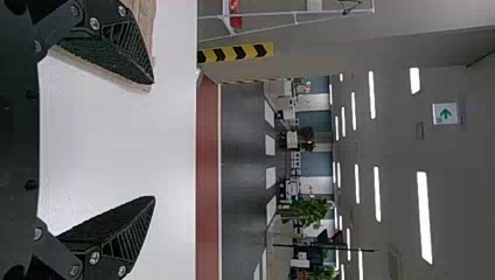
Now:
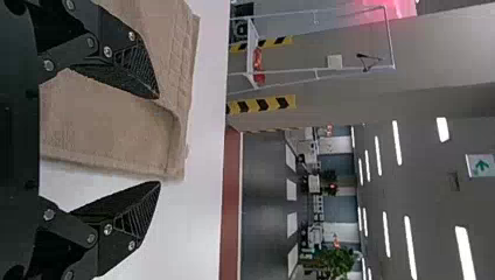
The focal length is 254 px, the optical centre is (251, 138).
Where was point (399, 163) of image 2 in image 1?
[373, 117]
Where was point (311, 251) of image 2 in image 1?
[288, 202]
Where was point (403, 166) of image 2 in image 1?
[376, 119]
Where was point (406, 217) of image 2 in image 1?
[376, 168]
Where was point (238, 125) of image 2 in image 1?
[215, 75]
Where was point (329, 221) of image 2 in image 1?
[306, 175]
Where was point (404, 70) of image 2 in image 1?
[383, 15]
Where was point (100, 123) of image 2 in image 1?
out of view
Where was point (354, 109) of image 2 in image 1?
[332, 57]
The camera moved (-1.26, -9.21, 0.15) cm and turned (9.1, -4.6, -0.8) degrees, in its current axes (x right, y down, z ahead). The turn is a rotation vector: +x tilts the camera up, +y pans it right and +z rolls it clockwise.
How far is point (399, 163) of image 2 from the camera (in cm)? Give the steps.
Match in image 1: (373, 117)
Lens distortion: small
With the camera's turn undone = (373, 117) rotated by (-9.1, 4.6, 0.8) degrees = (399, 159)
Shift in y = 159 - 163 = -4 px, too small to triangulate
Estimated depth ≈ 590.5 cm
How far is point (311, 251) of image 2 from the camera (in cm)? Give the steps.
Match in image 1: (288, 202)
Lens distortion: small
With the camera's turn undone = (288, 202) rotated by (-9.1, 4.6, 0.8) degrees = (311, 249)
Shift in y = 249 - 251 = -2 px, too small to triangulate
Estimated depth ≈ 874.2 cm
